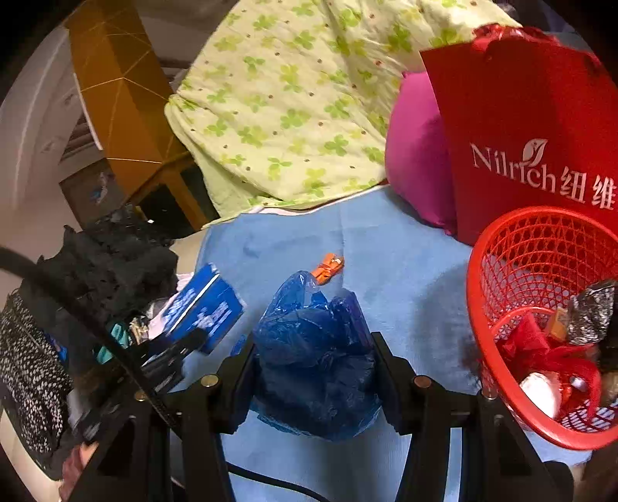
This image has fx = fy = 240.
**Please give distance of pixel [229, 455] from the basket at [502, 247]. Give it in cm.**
around 40.1 cm

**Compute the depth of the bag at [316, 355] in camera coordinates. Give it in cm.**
around 9.7 cm

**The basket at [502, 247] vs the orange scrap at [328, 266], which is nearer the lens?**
the basket

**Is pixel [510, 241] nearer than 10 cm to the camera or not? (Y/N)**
N

